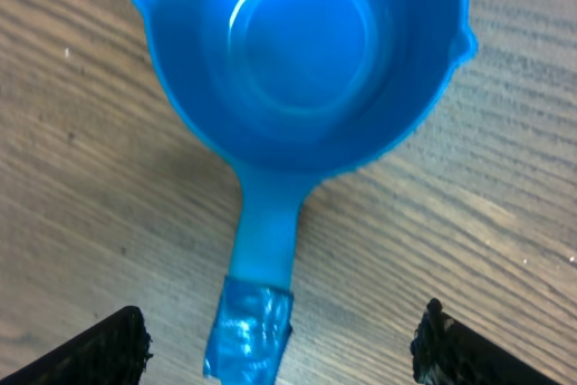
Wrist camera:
Input: Teleop check — nudging the hand 2in forward, would it still be short of the scoop seen at (298, 76)?
Output: Yes
Input: Hand frame: the scoop seen at (298, 76)'s up/down offset from the tool axis? No need to be exact.
Output: Up 2in
